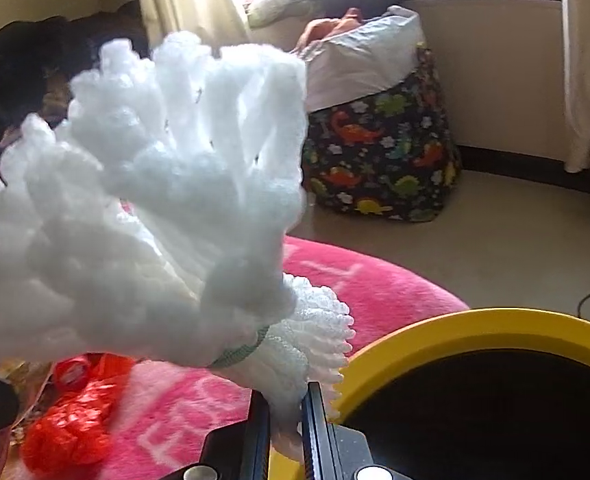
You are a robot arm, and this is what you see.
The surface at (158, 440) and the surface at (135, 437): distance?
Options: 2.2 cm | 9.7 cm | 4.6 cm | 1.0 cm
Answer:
2.2 cm
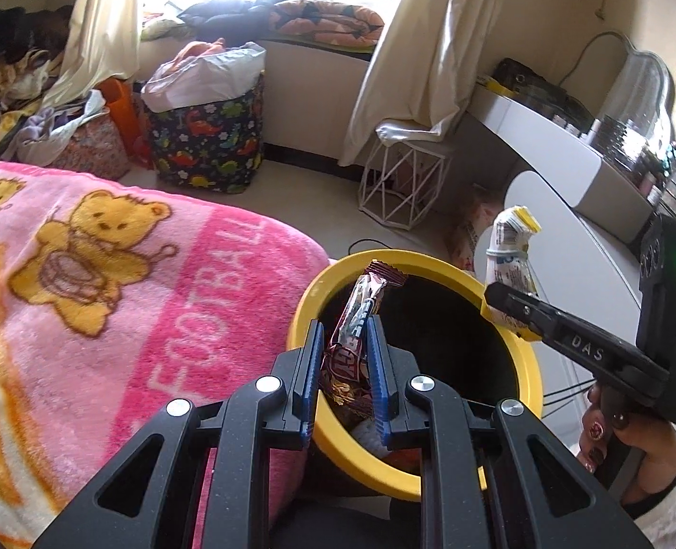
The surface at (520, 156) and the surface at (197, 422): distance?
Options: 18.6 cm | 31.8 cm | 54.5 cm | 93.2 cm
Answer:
93.2 cm
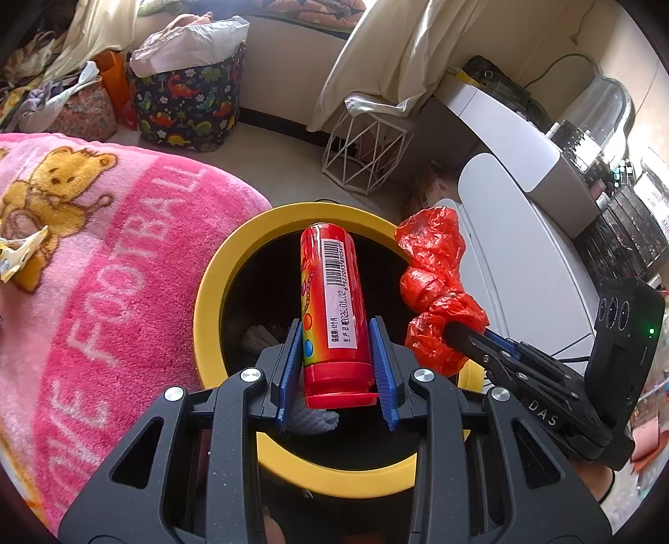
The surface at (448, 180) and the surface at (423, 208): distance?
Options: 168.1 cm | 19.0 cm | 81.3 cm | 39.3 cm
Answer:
19.0 cm
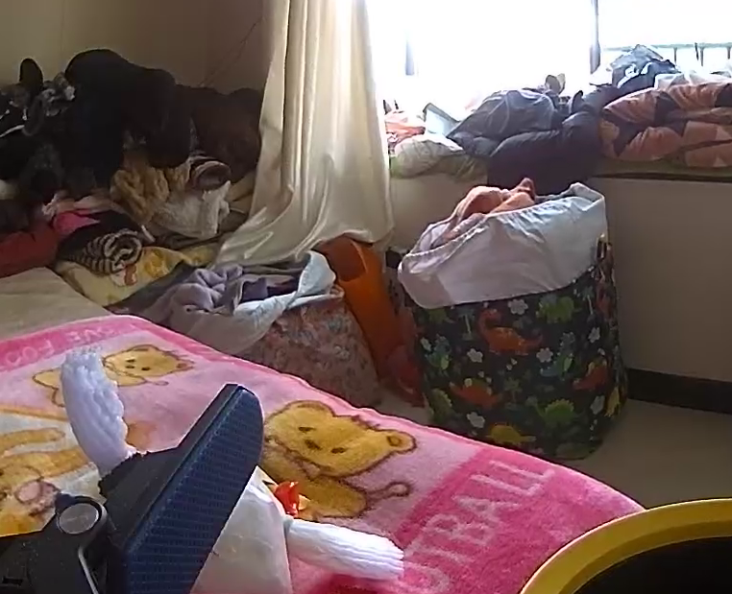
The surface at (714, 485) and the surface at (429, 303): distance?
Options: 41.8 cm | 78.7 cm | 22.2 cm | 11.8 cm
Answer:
78.7 cm
